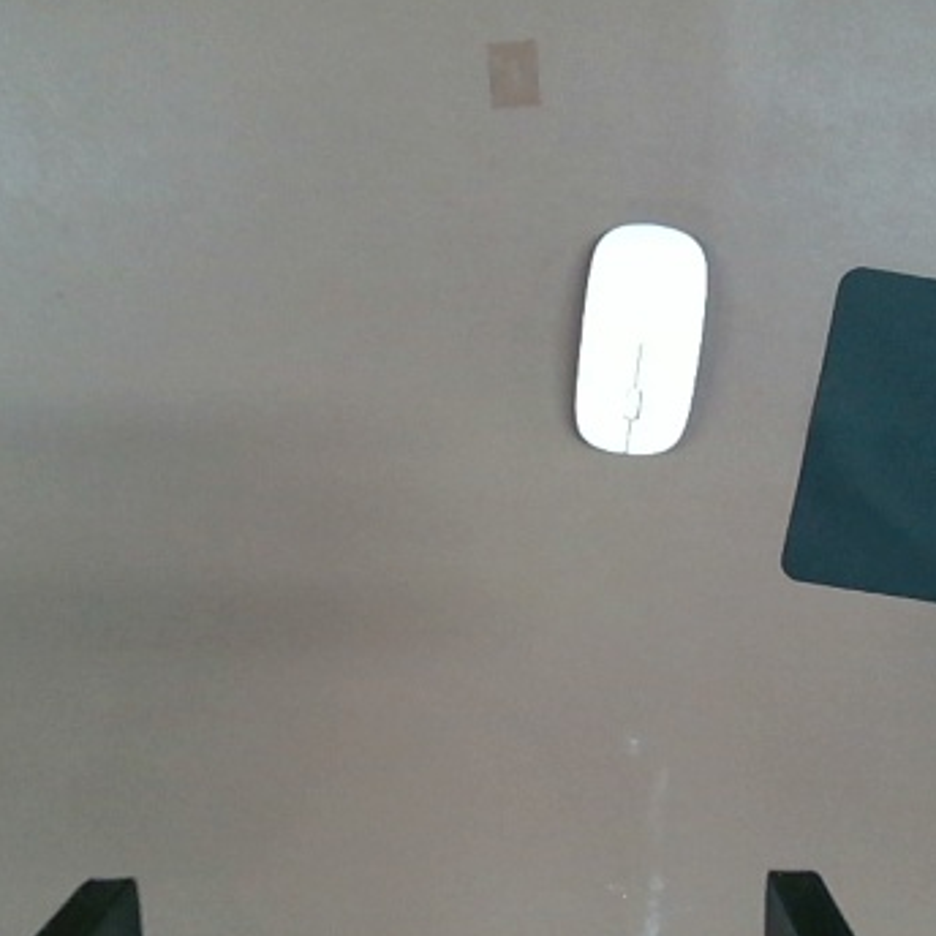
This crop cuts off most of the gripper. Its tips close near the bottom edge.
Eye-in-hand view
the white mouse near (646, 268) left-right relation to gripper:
right
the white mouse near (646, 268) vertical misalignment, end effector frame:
up 5.6 inches
